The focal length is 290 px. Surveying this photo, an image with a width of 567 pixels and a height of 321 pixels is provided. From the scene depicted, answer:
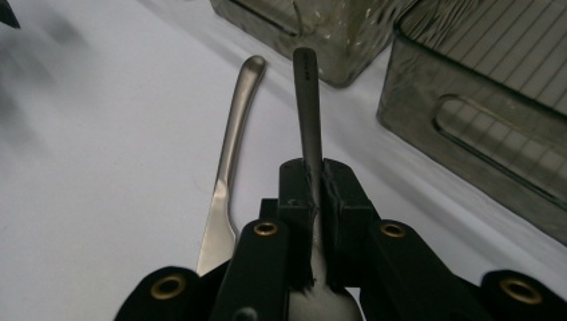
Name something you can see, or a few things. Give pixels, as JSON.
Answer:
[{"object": "metal utensil handle", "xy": [306, 106]}]

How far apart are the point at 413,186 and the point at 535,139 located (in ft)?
0.226

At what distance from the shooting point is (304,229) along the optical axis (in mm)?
75

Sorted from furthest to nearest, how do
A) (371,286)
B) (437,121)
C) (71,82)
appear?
(71,82) > (437,121) > (371,286)

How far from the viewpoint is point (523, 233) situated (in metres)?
0.155

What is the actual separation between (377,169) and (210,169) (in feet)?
0.364

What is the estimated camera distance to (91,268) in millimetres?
187

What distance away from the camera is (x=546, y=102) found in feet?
0.591

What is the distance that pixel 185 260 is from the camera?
17.9cm

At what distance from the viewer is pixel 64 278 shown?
18.7 cm

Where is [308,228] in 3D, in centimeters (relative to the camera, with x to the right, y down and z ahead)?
(0.6, 1.7, 7.5)

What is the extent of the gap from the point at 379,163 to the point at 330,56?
7.5 cm

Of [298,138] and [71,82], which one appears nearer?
[298,138]

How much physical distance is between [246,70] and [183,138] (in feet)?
0.236

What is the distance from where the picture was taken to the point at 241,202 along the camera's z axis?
0.188 metres

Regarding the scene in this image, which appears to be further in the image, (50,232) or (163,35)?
(163,35)

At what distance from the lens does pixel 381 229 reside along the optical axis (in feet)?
0.227

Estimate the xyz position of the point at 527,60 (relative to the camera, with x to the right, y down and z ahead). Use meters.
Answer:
(0.163, -0.067, 0.193)
